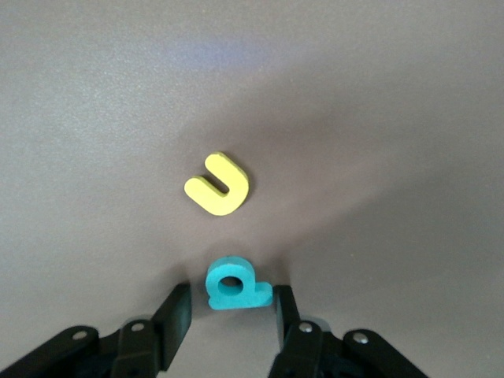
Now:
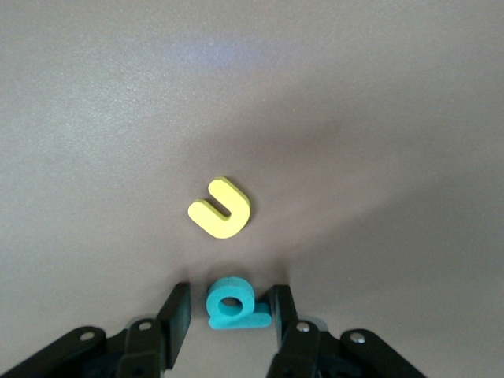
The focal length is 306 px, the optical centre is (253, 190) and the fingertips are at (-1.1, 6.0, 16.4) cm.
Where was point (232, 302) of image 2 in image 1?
[232, 281]
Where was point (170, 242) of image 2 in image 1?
[167, 221]
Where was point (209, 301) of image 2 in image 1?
[209, 281]
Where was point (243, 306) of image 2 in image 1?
[244, 286]
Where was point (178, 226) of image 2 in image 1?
[174, 205]
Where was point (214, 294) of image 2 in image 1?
[213, 273]
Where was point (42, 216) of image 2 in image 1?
[34, 197]
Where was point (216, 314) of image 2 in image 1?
[217, 294]
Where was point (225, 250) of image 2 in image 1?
[224, 228]
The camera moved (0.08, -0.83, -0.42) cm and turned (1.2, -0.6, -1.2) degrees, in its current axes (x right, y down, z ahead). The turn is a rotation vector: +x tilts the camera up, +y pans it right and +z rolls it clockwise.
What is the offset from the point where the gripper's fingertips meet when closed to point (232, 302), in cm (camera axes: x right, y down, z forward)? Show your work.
In image 1: (232, 281)
Lens distortion: small
Without the rotation = (232, 281) rotated by (-1.2, 0.6, 1.2) degrees = (233, 288)
Disparity in y = 288 - 302 = -14 px
Pixels from centre = 288 - 190 = 98 px
Depth = (focal length * move down - pixels from centre * move ahead) / disparity = (306 * (-0.83) - 98 * (-0.42)) / (-14) = (-253.98 - (-41.16)) / (-14) = -212.82 / (-14) = 15.2 cm
Right of the camera = (x - centre x) * depth / focal length = (232 - 253) * 15.2 / 306 = -1.0 cm
Down from the camera = (y - centre y) * depth / focal length = (302 - 190) * 15.2 / 306 = 5.6 cm
From the fingertips = (right, down, depth) - fingertips = (-1.0, 5.6, 15.2) - (-1.1, 6.0, 16.4) = (0.1, -0.4, -1.2) cm
Is that point where the fingertips would close? yes
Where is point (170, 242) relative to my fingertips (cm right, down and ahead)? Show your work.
In image 1: (167, 221)
Lens distortion: small
Without the rotation = (167, 221) rotated by (-1.2, 0.6, 1.2) degrees = (170, 226)
Disparity in y = 226 - 242 = -16 px
Pixels from centre = 226 - 190 = 36 px
Depth = (focal length * move down - pixels from centre * move ahead) / disparity = (306 * (-0.83) - 36 * (-0.42)) / (-16) = (-253.98 - (-15.12)) / (-16) = -238.86 / (-16) = 14.9 cm
Right of the camera = (x - centre x) * depth / focal length = (170 - 253) * 14.9 / 306 = -4.0 cm
Down from the camera = (y - centre y) * depth / focal length = (242 - 190) * 14.9 / 306 = 2.5 cm
From the fingertips = (right, down, depth) - fingertips = (-4.0, 2.5, 14.9) - (-1.1, 6.0, 16.4) = (-2.9, -3.5, -1.5) cm
Is that point where the fingertips would close? no
